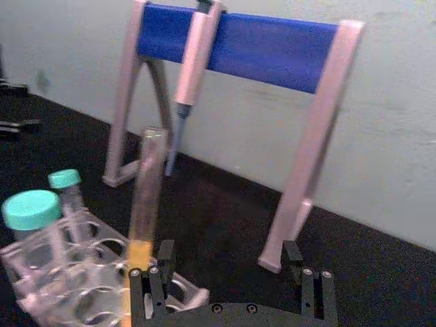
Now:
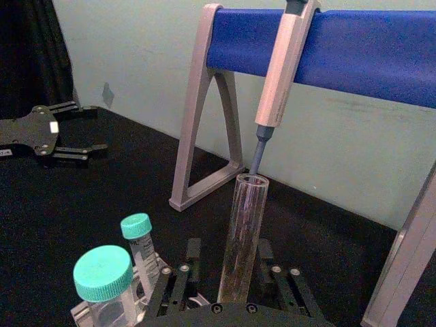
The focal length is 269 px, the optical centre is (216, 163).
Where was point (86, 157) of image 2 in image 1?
[17, 130]
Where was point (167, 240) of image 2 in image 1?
[100, 210]
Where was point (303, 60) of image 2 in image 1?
[214, 51]
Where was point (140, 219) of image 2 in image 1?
[69, 172]
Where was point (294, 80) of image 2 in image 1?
[208, 67]
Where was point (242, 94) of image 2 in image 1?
[174, 84]
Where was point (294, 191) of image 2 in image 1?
[220, 170]
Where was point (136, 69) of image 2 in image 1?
[73, 56]
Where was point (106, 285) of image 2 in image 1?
[33, 215]
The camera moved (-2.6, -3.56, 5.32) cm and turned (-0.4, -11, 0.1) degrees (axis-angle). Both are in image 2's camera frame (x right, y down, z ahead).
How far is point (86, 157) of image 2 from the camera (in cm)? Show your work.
In image 1: (17, 130)
Lens distortion: small
Without the rotation = (17, 130) rotated by (0.4, 11, -0.1) degrees = (88, 132)
Disparity in y = 132 − 157 = -25 px
Pixels from centre = 132 − 163 = -31 px
Depth = (focal length × move down − pixels from centre × move ahead) ÷ disparity = (269 × (-3.56) − (-31) × 5.32) ÷ (-25) = (-957.64 − (-164.92)) ÷ (-25) = -792.72 ÷ (-25) = 31.7 cm
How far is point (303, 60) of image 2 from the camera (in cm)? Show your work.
In image 1: (214, 51)
Lens distortion: small
Without the rotation = (214, 51) rotated by (0.4, 11, -0.1) degrees = (266, 47)
Disparity in x = 266 − 303 = -37 px
Pixels from centre = 266 − 216 = 50 px
Depth = (focal length × move right − pixels from centre × move ahead) ÷ disparity = (269 × (-2.6) − 50 × 5.32) ÷ (-37) = (-699.4 − 266) ÷ (-37) = -965.4 ÷ (-37) = 26.1 cm
